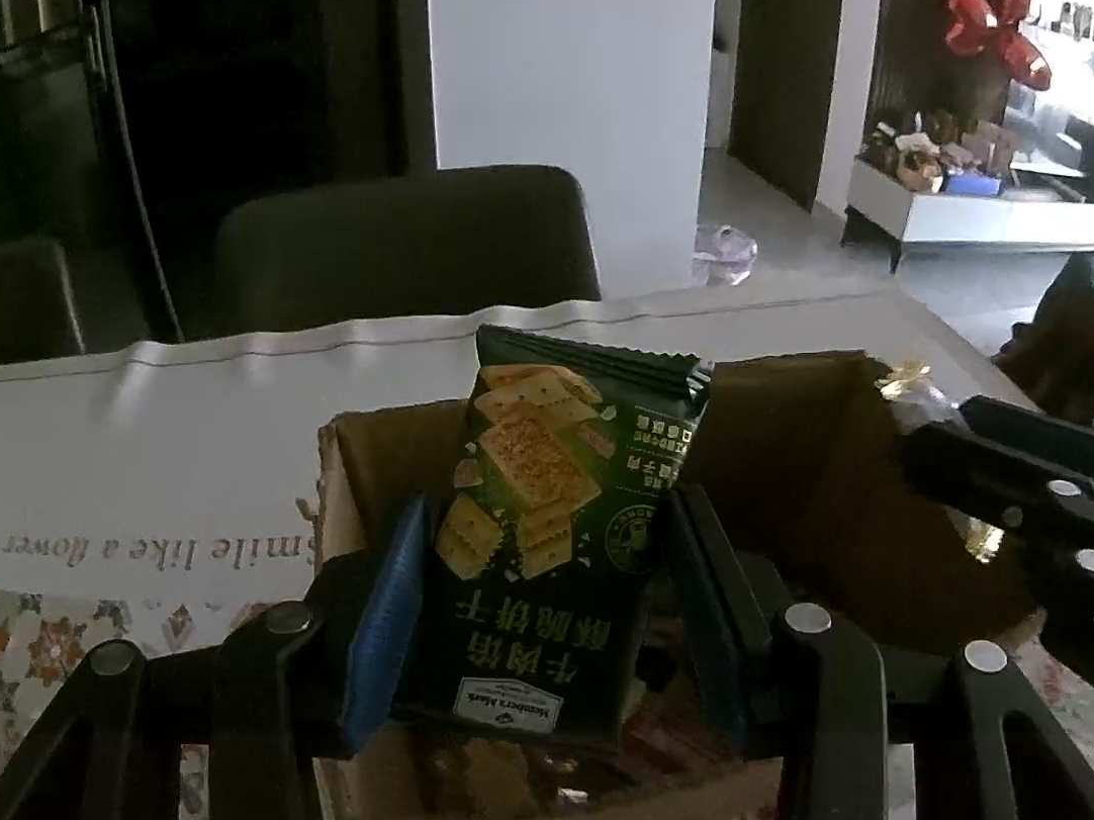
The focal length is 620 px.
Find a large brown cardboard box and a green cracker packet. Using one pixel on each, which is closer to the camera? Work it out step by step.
Large brown cardboard box: at (793, 452), depth ≈ 27.8 cm
Green cracker packet: at (579, 434), depth ≈ 11.7 cm
Compare the depths: 11.7 < 27.8
Closer: green cracker packet
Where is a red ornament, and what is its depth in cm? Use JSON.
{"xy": [984, 23], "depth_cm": 180.6}
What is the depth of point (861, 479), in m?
0.26
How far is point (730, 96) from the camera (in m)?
3.26
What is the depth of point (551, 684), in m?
0.10
